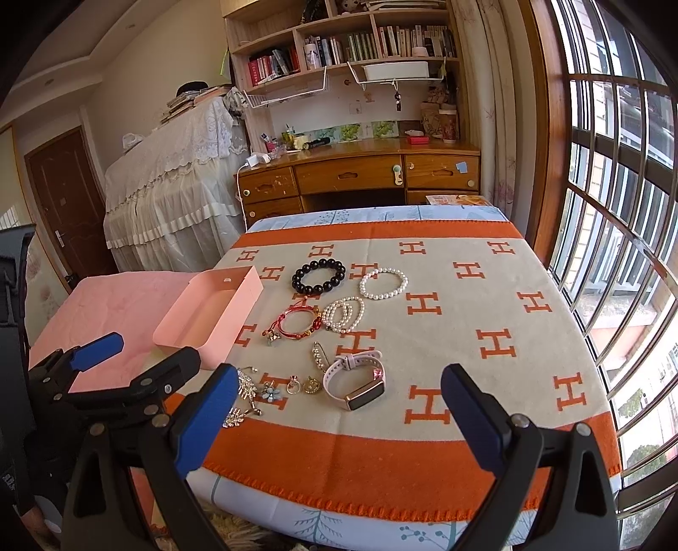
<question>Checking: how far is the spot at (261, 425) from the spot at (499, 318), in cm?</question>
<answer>31.8 cm</answer>
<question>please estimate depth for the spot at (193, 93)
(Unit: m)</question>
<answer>1.044 m</answer>
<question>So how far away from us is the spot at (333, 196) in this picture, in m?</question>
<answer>1.203 m</answer>
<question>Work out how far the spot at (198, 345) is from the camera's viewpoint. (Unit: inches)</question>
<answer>13.9 in</answer>
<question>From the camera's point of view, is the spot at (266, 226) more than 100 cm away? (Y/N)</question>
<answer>N</answer>
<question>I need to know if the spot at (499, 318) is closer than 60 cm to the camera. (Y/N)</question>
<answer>Y</answer>
